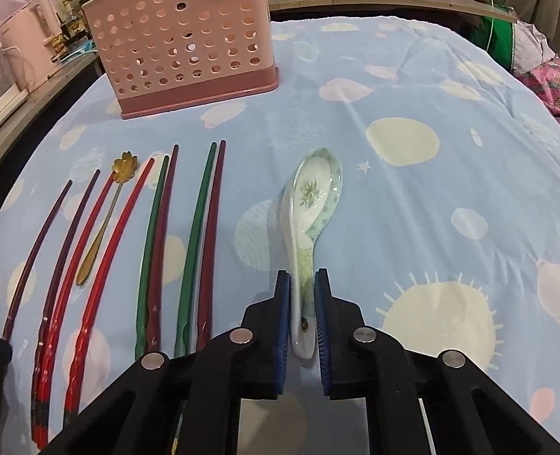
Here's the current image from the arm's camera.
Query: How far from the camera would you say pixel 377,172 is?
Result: Roughly 6.8 in from the viewpoint.
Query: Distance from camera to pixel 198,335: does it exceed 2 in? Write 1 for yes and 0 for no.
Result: 1
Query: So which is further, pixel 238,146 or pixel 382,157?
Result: pixel 238,146
